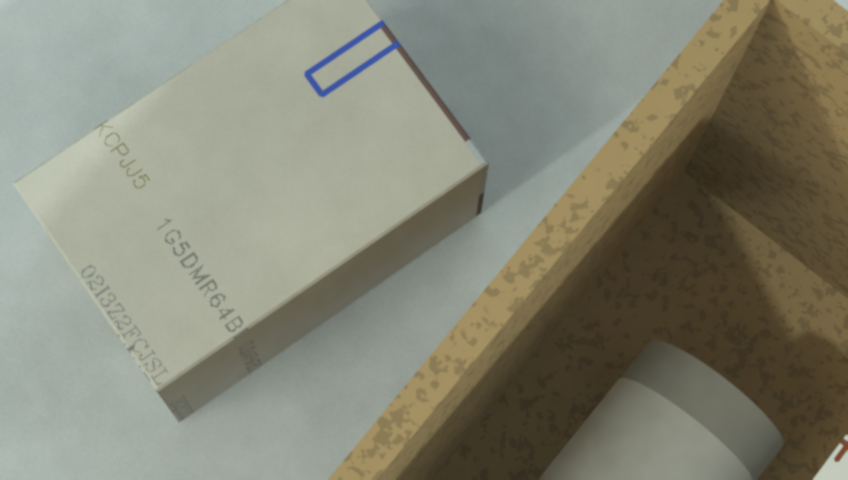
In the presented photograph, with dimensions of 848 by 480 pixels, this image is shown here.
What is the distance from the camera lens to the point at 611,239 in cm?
61.2

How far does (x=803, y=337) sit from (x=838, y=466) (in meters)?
0.192

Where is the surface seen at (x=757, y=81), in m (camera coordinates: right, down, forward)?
(0.090, -0.043, 0.573)

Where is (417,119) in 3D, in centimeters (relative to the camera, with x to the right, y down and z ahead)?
(-0.2, -3.5, 62.2)

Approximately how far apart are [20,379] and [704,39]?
263 mm

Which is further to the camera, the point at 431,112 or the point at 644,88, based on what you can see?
the point at 644,88

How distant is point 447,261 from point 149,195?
108 millimetres

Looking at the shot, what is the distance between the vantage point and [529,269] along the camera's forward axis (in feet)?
1.651

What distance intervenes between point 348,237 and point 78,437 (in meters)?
0.117

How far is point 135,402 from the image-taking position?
2.186ft

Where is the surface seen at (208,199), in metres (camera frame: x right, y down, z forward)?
(-0.062, -0.012, 0.616)

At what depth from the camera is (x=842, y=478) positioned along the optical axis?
48.0cm

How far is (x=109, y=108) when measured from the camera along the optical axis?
68.8 centimetres

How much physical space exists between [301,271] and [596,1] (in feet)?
0.503

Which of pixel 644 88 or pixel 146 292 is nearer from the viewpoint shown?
pixel 146 292

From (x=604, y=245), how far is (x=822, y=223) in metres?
0.073

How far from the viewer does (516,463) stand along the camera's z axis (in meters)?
0.660

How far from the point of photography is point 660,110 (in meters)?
0.512

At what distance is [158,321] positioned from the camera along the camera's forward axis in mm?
608

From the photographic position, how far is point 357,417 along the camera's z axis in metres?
0.666

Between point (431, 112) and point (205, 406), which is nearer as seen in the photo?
point (431, 112)
